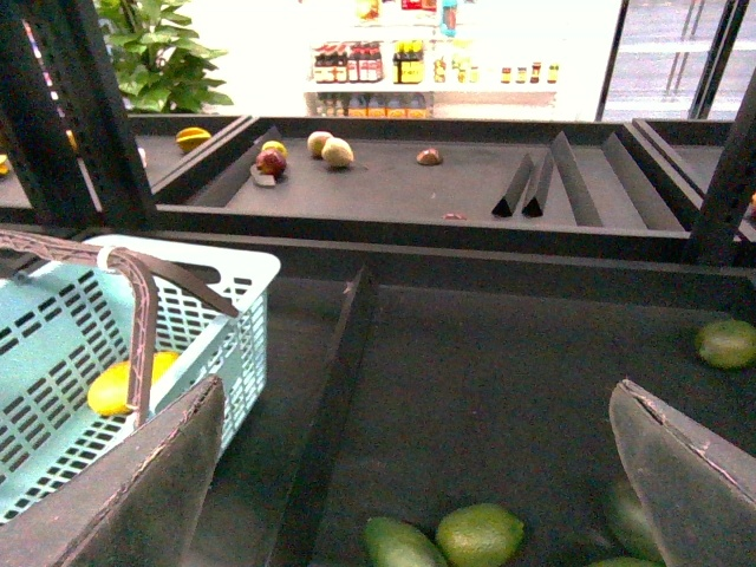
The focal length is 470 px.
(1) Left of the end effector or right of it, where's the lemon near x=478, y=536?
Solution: right
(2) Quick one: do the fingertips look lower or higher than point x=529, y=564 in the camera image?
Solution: higher
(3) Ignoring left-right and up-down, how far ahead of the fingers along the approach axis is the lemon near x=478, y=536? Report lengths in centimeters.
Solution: about 18.0 cm
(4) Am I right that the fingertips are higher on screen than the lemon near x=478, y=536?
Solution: yes
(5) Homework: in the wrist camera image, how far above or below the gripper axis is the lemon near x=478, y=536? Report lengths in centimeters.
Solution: down by 33.8 cm
